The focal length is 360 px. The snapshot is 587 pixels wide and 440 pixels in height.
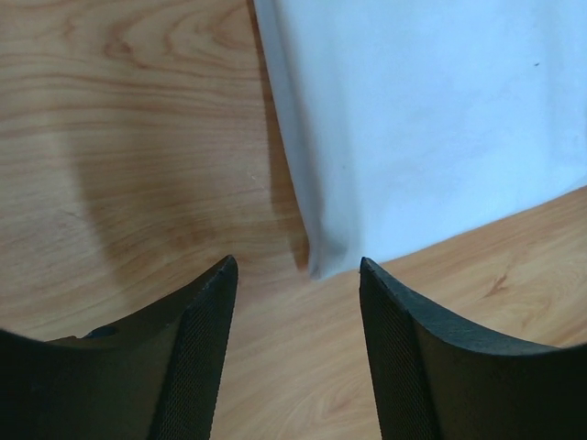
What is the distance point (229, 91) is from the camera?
146mm

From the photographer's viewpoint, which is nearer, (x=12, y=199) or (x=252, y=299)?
(x=12, y=199)

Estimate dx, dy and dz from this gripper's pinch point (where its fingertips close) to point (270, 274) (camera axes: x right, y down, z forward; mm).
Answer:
(-13, 4, 22)

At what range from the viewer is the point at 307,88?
135 millimetres

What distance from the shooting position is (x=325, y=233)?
0.480 feet

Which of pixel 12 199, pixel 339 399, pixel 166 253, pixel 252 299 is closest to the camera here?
pixel 12 199

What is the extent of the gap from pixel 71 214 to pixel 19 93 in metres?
0.04

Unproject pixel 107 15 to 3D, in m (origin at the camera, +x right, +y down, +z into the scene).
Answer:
(-0.067, -0.073, 0.124)

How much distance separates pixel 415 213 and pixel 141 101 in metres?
0.12

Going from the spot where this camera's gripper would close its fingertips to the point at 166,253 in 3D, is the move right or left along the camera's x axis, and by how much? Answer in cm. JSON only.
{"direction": "left", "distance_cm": 5.5}

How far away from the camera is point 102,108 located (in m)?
0.13

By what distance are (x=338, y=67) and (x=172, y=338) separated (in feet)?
0.38

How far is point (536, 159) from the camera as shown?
19.1cm

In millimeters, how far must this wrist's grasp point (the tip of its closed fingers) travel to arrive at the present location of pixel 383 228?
44

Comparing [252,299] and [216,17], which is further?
[252,299]

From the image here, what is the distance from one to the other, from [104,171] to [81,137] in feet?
0.05

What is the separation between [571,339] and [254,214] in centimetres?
31.2

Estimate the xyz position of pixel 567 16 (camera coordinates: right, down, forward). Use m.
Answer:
(0.138, -0.107, 0.183)

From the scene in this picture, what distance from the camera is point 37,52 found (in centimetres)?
11.8

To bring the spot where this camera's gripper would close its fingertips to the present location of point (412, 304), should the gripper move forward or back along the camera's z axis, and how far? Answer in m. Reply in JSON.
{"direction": "back", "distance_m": 0.052}

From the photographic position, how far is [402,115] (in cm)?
15.7

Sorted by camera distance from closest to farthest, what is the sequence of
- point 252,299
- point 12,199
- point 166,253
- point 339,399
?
1. point 12,199
2. point 166,253
3. point 252,299
4. point 339,399

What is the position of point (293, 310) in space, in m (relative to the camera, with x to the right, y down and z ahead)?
(-0.003, 0.044, 0.181)

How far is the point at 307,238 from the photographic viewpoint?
0.18 m

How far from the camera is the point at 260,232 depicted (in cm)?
16.5

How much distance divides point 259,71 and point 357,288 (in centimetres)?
11.9

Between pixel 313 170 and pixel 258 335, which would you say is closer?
pixel 313 170
